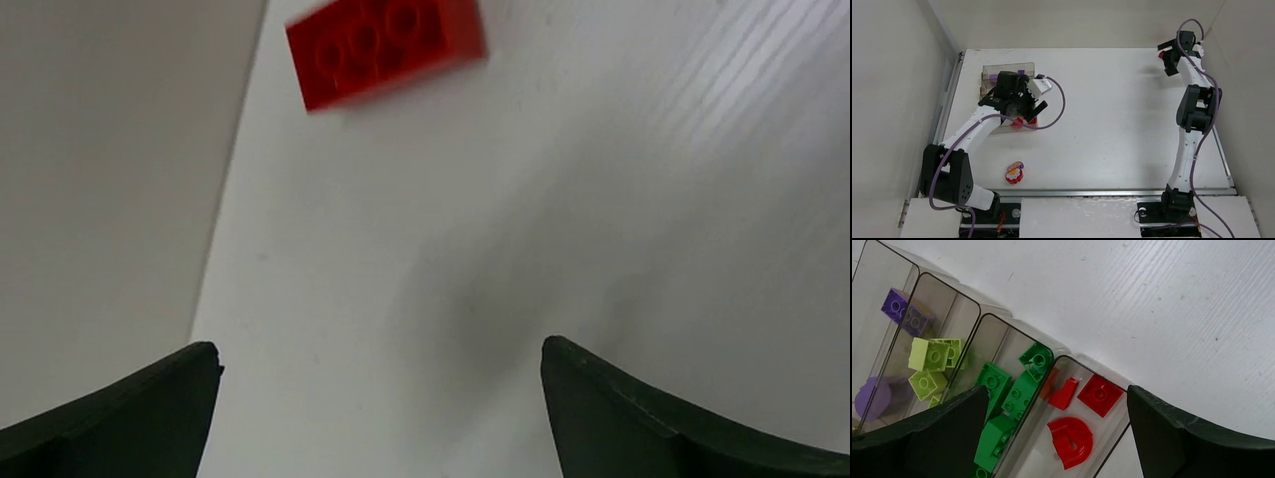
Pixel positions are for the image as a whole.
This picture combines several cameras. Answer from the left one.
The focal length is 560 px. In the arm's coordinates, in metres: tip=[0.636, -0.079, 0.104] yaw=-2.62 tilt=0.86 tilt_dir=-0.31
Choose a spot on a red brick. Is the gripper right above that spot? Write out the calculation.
Red brick: pixel (386, 29)
Where the gripper would land: (506, 286)
Offset right in the image ~ -0.031 m
Offset up in the image ~ 0.086 m
Image right, in the arm's axes = (cos(yaw), sin(yaw)) = (cos(-2.62), sin(-2.62)) = (-0.867, -0.498)
Image up, in the arm's axes = (-sin(yaw), cos(yaw)) = (0.498, -0.867)
Move = offset right * image right + offset up * image up = -0.031 * (-0.867, -0.498) + 0.086 * (0.498, -0.867) = (0.070, -0.059) m
New position = tip + move = (0.636, -0.079) + (0.070, -0.059) = (0.706, -0.138) m
Distance to move = sqrt(0.070**2 + (-0.059)**2) = 0.092 m
Lined up (within 0.02 m)? 0.092 >= 0.02, so no
